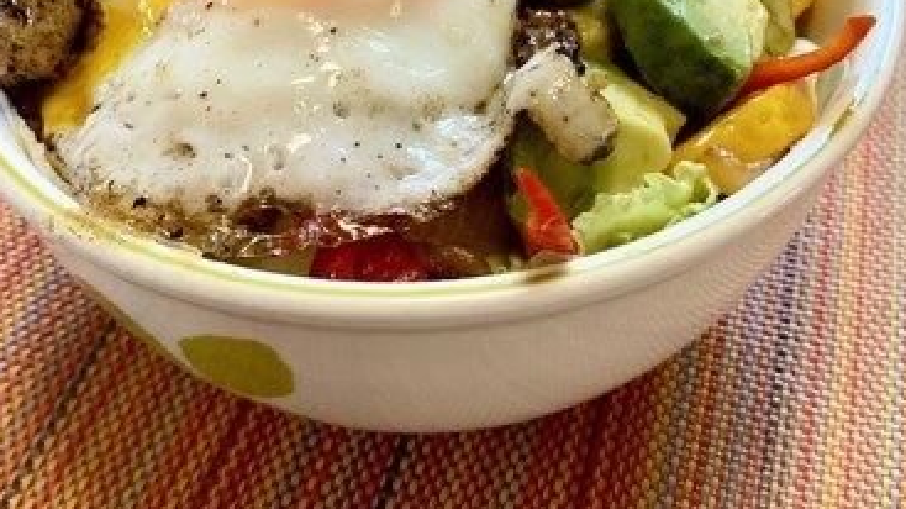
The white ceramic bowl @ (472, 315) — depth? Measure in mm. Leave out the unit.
281
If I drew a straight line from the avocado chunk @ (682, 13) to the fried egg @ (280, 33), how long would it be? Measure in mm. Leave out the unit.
70
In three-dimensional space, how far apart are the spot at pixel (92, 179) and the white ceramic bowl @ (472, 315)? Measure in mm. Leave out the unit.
77
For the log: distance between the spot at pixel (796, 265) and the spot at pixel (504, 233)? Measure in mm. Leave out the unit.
70
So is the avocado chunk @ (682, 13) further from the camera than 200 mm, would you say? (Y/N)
Y.
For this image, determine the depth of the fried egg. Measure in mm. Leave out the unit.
325
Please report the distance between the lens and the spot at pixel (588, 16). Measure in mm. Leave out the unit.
350
